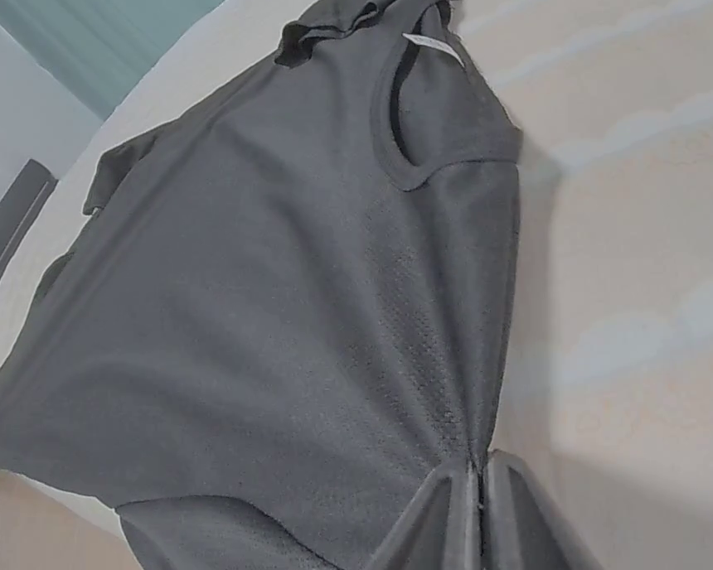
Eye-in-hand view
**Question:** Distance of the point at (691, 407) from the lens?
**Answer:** ~8.1 cm.

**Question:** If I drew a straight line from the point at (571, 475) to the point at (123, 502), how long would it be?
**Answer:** ~19.6 cm.

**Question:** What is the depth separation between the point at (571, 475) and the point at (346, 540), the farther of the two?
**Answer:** ~2.5 cm.

